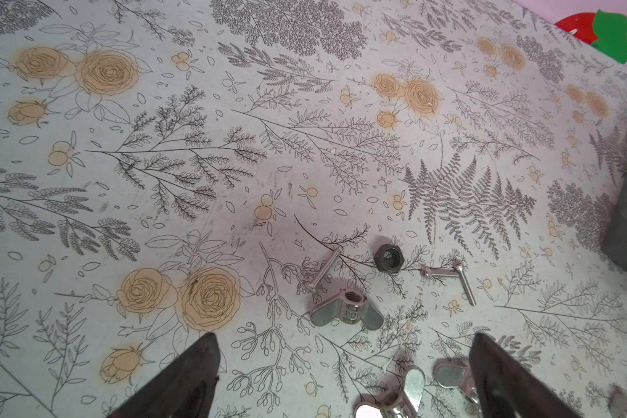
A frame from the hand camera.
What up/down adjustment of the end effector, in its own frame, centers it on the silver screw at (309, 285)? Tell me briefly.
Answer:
It's 5.1 centimeters down in the gripper's frame.
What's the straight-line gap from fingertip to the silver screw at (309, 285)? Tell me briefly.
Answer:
I'd put it at 9.9 centimeters.
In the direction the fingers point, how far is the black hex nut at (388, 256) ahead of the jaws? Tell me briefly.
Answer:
Around 11.0 centimeters to go.
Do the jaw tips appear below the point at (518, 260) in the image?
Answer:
Yes.
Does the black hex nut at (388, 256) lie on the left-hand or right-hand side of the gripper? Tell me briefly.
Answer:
Looks like right.
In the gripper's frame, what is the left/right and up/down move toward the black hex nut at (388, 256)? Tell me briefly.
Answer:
You'd move 3.3 centimeters to the right and 5.2 centimeters down.
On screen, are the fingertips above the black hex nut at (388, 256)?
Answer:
No.
